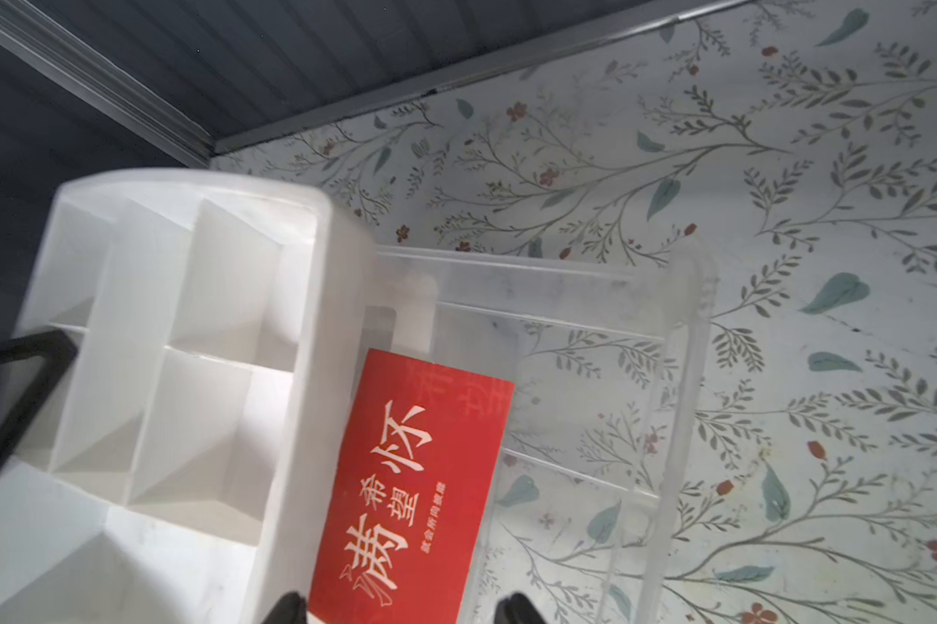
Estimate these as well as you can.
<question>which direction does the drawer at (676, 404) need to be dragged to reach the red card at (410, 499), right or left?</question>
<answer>Left</answer>
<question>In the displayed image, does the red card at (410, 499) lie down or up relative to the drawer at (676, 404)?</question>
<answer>Down</answer>
